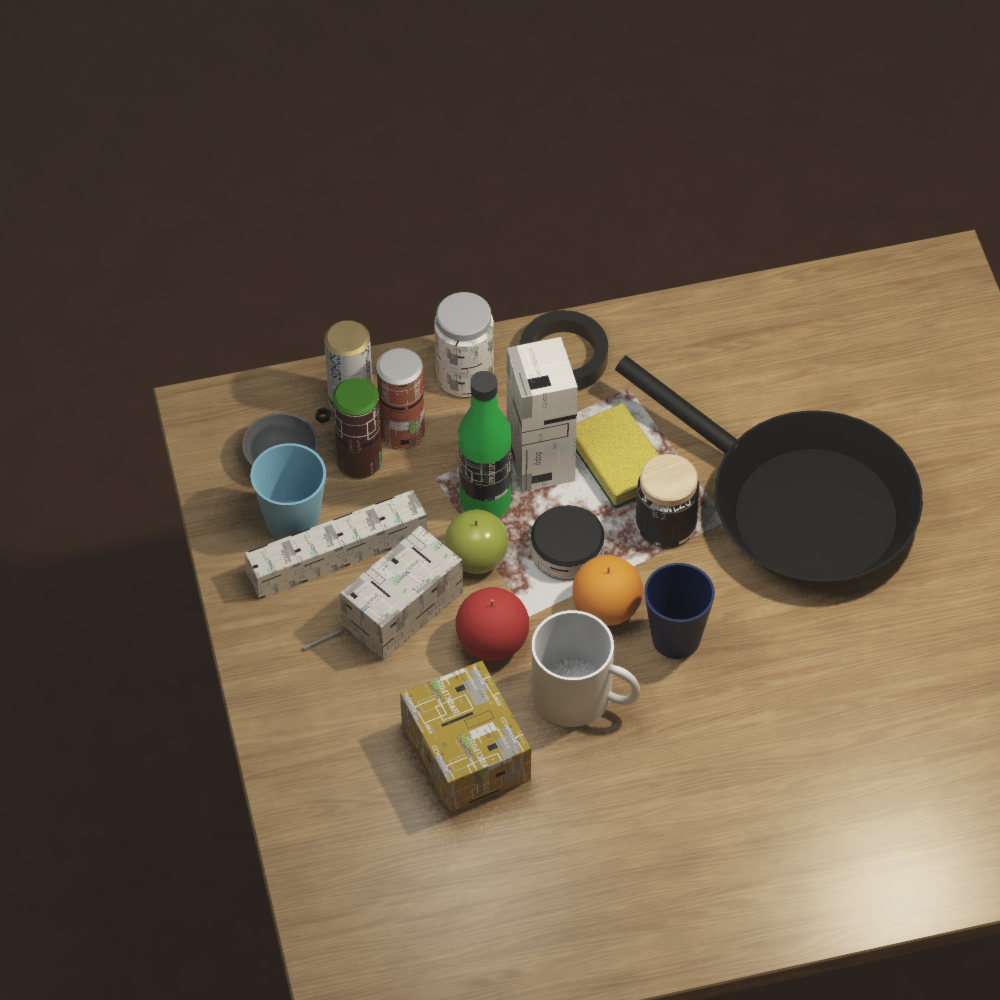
Q: How far does the surface at 596,86 sit from the bottle at 485,450?
A: Roughly 1.73 m.
Q: What's the depth to the pan at 806,489?
A: Roughly 4.05 m.
Q: How far into the scene is the cup at 289,488, counting from the camera?
A: Roughly 4.03 m.
Q: Which is the more distant of the surface at 390,327 and the surface at 888,451?
A: The surface at 390,327.
Q: the surface at 393,533 further from lens than the surface at 596,86
(Y/N)
A: N.
Q: 5 m: is the bottle at 485,450 farther than that from the camera? (Y/N)
A: N.
Q: How much further from the camera does the surface at 630,28 appear to be than the jar at 463,341?
A: Roughly 1.56 m.
